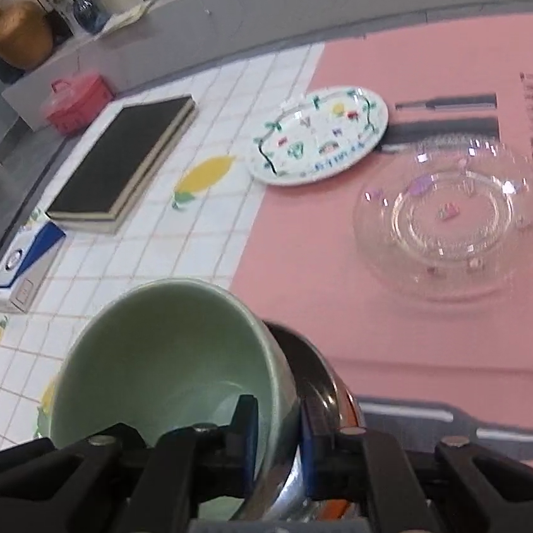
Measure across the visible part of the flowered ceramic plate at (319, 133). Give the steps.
Real size ~ 14.7 cm
Edge pixels: (247, 165), (386, 106)
Size in the image = sqrt((386 - 247)**2 + (165 - 106)**2) = 151 px
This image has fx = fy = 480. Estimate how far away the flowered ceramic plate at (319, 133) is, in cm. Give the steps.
Depth = focal length * real size / size in the image = 480 * 14.7 / 151 = 46.7 cm
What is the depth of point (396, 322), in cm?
31.1
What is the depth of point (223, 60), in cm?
161.6
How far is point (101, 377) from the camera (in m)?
0.165
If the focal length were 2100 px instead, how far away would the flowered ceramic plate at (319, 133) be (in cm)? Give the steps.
Depth = focal length * real size / size in the image = 2100 * 14.7 / 151 = 204.4 cm
